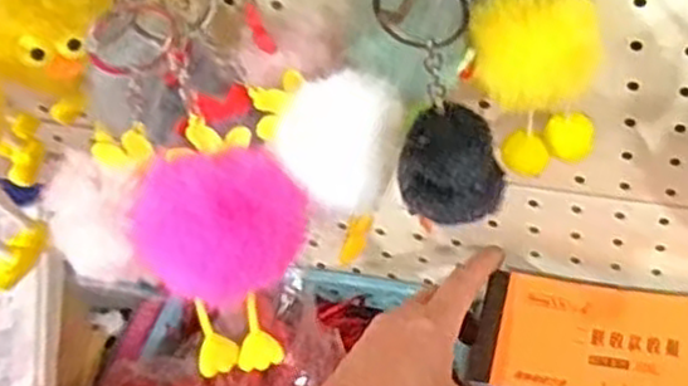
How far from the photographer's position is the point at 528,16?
34.1cm

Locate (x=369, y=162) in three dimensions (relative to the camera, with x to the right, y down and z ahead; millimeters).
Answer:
(10, -11, 334)

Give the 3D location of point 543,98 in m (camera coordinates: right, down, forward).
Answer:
(0.081, -0.039, 0.354)

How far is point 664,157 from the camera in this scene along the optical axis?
431 millimetres

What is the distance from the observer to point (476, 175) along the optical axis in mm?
306

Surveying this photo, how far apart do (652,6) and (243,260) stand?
201 mm

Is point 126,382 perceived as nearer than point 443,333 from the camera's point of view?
No

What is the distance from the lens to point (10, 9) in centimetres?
38.7

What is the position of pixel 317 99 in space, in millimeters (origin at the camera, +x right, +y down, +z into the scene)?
(-8, -35, 343)

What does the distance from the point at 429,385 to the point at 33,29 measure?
236mm

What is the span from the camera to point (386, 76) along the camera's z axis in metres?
0.35

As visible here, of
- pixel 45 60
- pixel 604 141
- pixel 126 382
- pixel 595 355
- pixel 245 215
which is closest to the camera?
pixel 245 215

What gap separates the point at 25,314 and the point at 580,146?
0.30 meters

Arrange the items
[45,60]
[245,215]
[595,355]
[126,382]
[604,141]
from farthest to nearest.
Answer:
[126,382] > [595,355] > [604,141] > [45,60] > [245,215]

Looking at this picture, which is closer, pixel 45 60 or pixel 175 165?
pixel 175 165

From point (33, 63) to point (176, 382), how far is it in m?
0.23

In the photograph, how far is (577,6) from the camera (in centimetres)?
34.5

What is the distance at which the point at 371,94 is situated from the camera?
0.34 m

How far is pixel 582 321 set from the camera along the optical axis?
1.645 ft

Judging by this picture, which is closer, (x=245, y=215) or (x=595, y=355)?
(x=245, y=215)

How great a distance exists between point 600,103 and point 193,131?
0.638 feet

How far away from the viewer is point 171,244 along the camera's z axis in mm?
327
